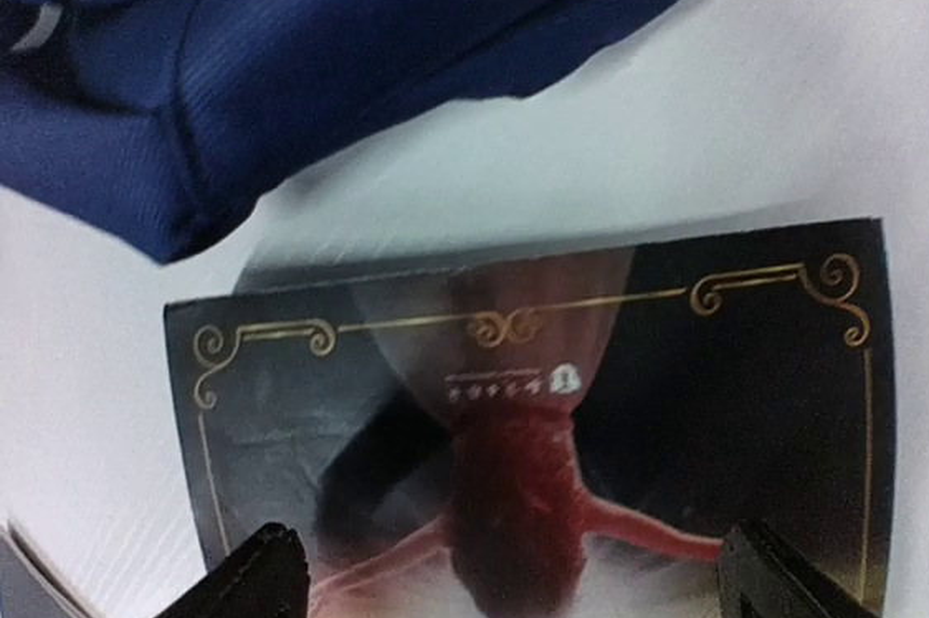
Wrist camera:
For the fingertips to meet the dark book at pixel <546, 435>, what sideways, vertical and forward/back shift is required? Right: 0.3 cm; up: 1.6 cm; forward: 1.5 cm
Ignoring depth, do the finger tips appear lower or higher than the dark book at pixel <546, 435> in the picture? Lower
